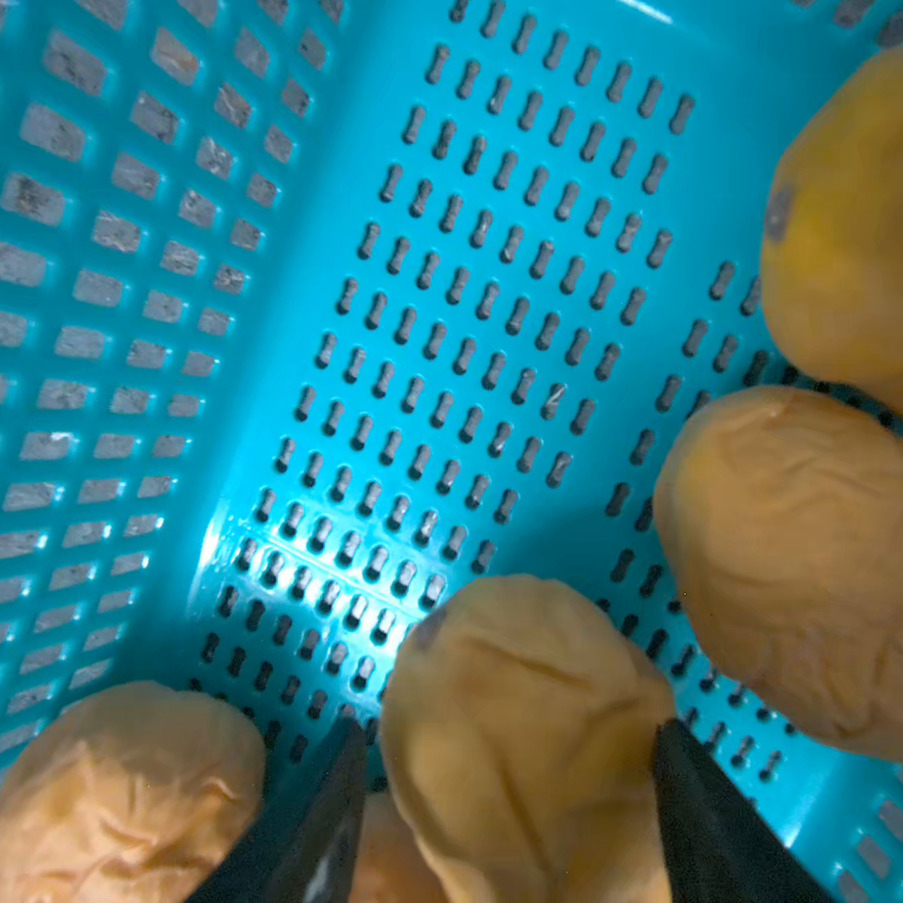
- distance from fingertips to the basket at (367, 313): 105 mm.
